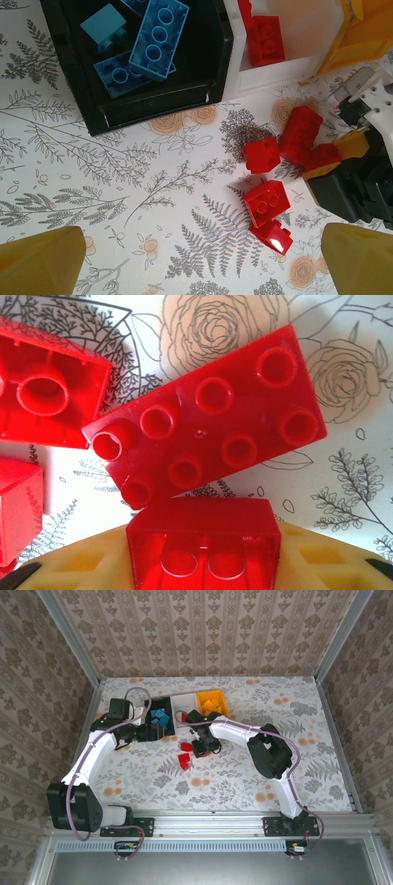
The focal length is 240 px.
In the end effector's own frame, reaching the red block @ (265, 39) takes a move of 70mm right, 64mm up and 213mm forward.
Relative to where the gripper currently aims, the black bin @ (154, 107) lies 39mm left and 15mm up.
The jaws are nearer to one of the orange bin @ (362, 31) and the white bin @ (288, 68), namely the white bin.
